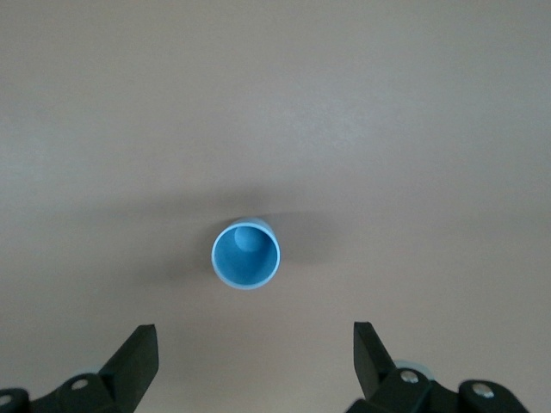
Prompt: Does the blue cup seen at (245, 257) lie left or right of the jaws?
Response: left

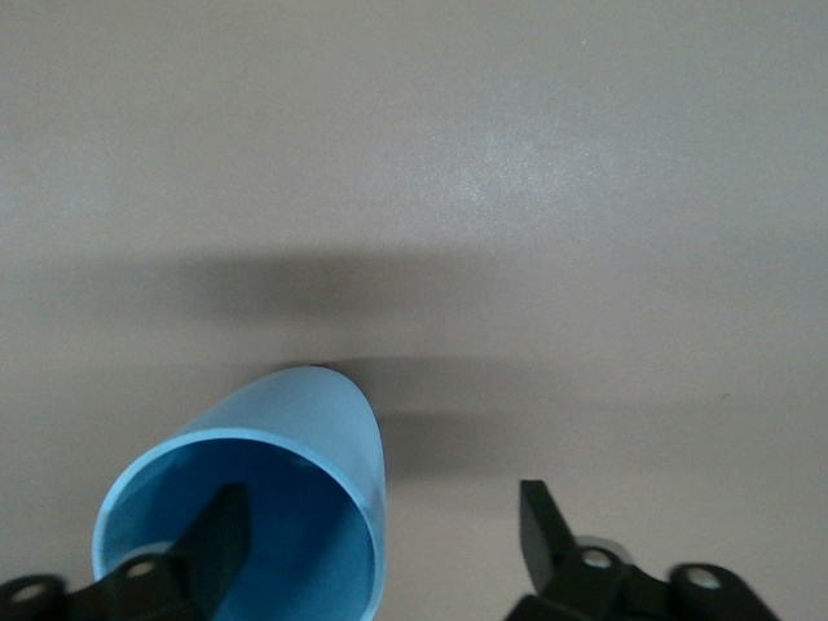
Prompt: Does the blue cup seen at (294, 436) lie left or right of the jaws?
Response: left

